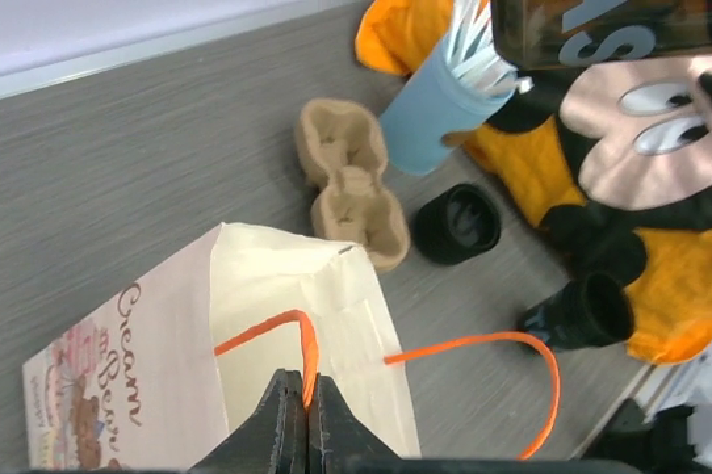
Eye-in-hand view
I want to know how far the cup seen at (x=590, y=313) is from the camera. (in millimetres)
About 591 millimetres.

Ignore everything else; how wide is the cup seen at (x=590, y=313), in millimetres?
I'd say 74 millimetres.

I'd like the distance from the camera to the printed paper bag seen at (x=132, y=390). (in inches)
Maybe 10.2 inches.

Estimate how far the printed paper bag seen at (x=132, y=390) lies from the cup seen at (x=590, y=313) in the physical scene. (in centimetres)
Looks like 52.9 centimetres.

